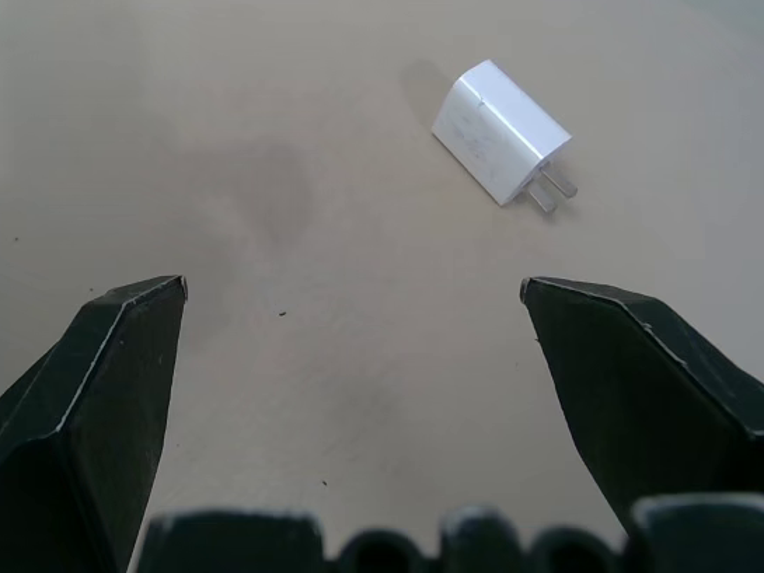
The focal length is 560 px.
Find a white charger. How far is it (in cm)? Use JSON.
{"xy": [491, 125], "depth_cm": 21.2}
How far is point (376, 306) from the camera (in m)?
0.206
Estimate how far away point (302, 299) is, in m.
0.203
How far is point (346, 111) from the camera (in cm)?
24.4
